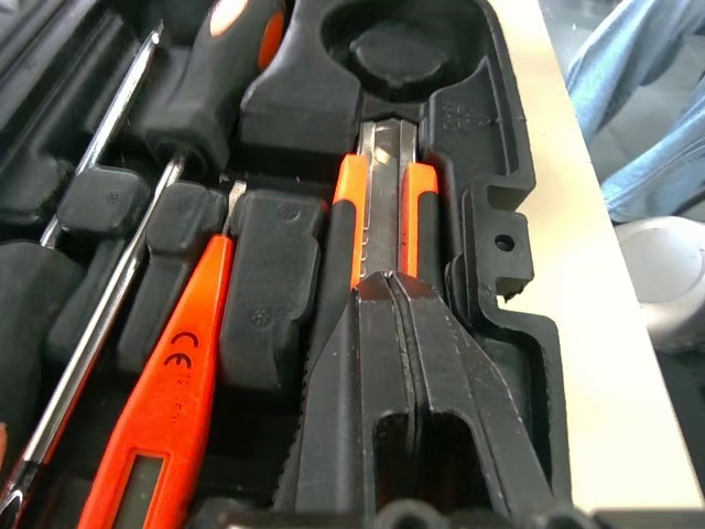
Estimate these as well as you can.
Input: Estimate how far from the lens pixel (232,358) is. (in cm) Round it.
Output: 9 cm or so.
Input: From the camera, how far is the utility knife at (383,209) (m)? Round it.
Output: The depth is 0.12 m.
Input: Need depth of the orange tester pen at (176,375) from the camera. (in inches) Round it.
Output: About 4 in.
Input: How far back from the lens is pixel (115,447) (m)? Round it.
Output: 0.08 m from the camera.
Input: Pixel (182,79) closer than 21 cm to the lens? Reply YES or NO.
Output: YES
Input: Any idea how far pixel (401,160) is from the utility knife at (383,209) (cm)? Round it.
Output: Roughly 2 cm.
